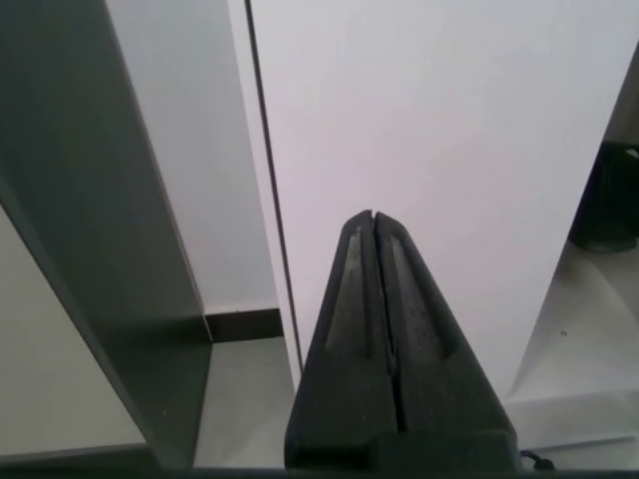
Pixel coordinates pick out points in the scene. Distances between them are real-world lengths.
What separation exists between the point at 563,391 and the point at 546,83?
0.361 metres

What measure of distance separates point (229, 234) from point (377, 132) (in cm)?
37.4

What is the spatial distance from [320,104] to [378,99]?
1.37 inches

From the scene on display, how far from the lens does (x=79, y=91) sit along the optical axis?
37.2cm

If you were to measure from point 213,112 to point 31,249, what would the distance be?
0.260m

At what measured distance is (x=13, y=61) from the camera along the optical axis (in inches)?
11.57

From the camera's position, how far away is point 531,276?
34.7 cm

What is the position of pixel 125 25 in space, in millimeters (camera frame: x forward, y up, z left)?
(448, 216, 195)

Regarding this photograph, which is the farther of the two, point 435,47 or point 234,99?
point 234,99

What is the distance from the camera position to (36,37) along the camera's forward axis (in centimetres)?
32.0

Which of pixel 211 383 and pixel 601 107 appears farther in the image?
pixel 211 383

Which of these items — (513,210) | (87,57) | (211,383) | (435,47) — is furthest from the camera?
(211,383)

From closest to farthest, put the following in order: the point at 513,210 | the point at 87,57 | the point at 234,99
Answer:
the point at 513,210
the point at 87,57
the point at 234,99

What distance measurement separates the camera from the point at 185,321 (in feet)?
1.943

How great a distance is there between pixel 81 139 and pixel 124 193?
80 millimetres

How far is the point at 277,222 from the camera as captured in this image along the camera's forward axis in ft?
1.008

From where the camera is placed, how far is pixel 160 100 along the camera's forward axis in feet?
1.615

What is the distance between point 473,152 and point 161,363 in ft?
1.320

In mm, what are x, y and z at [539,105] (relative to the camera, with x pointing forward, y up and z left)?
(262, 83, -136)

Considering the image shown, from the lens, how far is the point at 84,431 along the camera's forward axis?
1.430 ft

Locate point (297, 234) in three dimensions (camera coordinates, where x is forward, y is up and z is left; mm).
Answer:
(313, 3, 15)

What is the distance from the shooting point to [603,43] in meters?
0.241

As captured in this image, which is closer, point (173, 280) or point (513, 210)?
point (513, 210)
